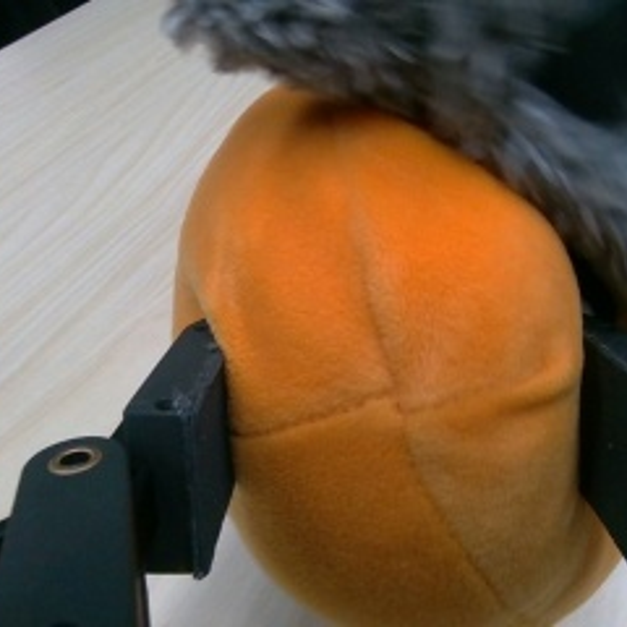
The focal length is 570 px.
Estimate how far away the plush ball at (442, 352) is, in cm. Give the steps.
Actual span ≈ 5.0 cm
Opposite edges: (232, 384), (581, 331)
Span in the image = √((581 - 232)² + (384 - 331)²) = 353 px
Depth = focal length × actual span / span in the image = 570 × 5.0 / 353 = 8.1 cm
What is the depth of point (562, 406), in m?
0.079
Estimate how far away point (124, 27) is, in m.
0.478
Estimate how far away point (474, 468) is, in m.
0.077
